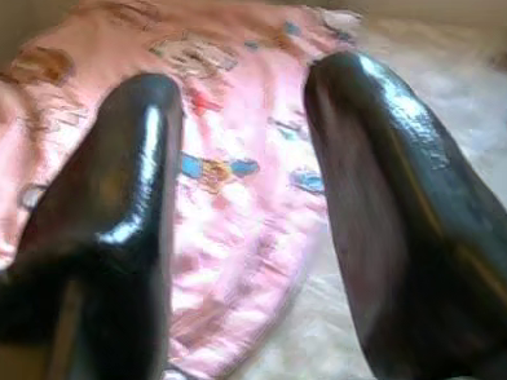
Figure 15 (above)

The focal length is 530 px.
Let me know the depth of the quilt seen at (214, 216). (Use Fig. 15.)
26.9 in

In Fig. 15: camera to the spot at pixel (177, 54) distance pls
43.2 in

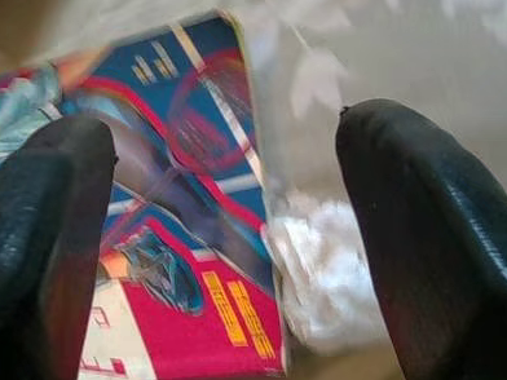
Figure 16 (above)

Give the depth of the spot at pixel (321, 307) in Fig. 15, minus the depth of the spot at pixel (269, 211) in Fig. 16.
15.9 in

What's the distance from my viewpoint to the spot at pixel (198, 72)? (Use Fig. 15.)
40.5 in

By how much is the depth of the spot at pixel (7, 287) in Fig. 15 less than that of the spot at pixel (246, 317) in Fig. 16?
5.4 in

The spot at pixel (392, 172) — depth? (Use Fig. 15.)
2.7 in

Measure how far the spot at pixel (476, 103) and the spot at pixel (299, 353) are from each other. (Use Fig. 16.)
4.8 in

